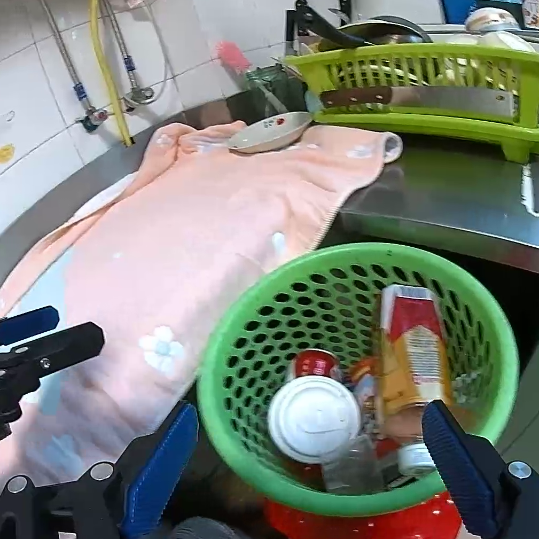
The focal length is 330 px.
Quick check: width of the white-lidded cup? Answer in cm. About 9.3 cm across.
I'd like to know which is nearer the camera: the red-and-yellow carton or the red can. the red-and-yellow carton
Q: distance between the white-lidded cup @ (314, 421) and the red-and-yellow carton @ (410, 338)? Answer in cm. Approximately 12.7 cm.
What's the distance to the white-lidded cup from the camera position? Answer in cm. 31.8 cm.
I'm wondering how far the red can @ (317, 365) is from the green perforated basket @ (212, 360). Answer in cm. Looks like 12.6 cm.
